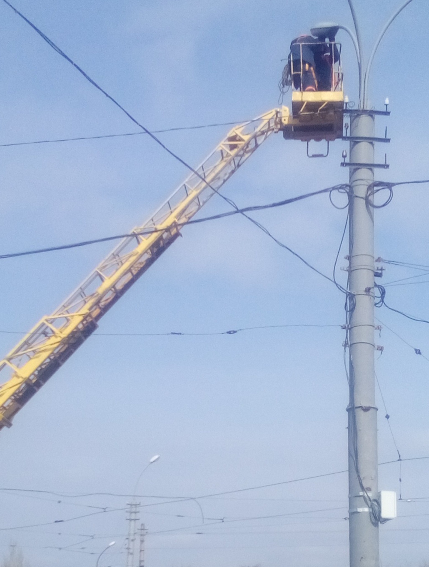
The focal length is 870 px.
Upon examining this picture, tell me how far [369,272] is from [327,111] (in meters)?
2.83

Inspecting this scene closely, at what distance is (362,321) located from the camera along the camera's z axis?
14.0 meters

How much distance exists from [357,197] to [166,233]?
139 inches

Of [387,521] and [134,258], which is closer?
[387,521]

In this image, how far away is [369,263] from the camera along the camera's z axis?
47.2 feet

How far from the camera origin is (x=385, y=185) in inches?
575

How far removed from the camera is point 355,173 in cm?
1485

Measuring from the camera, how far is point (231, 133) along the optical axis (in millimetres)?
16590

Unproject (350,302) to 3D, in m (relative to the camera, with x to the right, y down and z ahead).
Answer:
(2.19, 0.31, 14.34)

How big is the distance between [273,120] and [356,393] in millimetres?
5608

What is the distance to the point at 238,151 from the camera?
16.5 metres

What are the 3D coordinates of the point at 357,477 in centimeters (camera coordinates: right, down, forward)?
(217, 293, 1319)

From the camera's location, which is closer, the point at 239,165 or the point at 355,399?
the point at 355,399

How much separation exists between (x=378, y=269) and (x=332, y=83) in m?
3.23

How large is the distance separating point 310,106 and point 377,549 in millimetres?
7247

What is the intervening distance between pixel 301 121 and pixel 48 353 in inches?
231

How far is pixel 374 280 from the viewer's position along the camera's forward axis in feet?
47.1

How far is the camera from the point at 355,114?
15.0 meters

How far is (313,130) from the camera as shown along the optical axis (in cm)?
1533

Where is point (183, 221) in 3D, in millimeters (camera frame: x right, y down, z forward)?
(-567, -1130, 16167)
